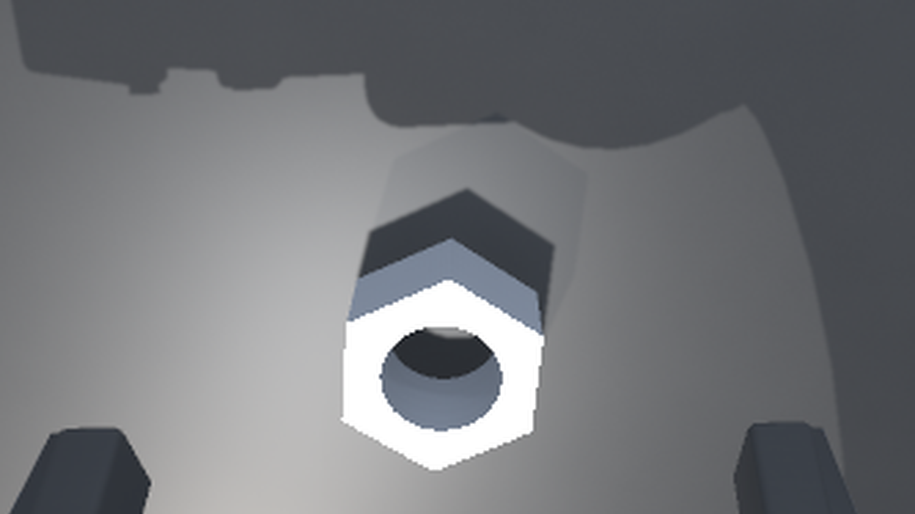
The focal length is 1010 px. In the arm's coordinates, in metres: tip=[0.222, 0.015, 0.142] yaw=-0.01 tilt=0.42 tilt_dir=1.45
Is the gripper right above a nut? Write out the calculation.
Nut: pixel (427, 402)
Going straight down, the gripper lands at: (448, 238)
Error right in the image ≈ -0.005 m
Error up in the image ≈ -0.028 m
Image right, in the arm's axes = (cos(yaw), sin(yaw)) = (cos(-0.01), sin(-0.01)) = (1.000, -0.010)
Image up, in the arm's axes = (-sin(yaw), cos(yaw)) = (0.010, 1.000)
Move = error right × image right + error up × image up = -0.005 × (1.000, -0.010) + (-0.028) × (0.010, 1.000) = (-0.005, -0.028) m
New position = tip + move = (0.222, 0.015) + (-0.005, -0.028) = (0.217, -0.013) m
Distance to move = √((-0.005)² + (-0.028)²) = 0.028 m
Lined up (within 0.02 m)? 0.028 ≥ 0.02, so no
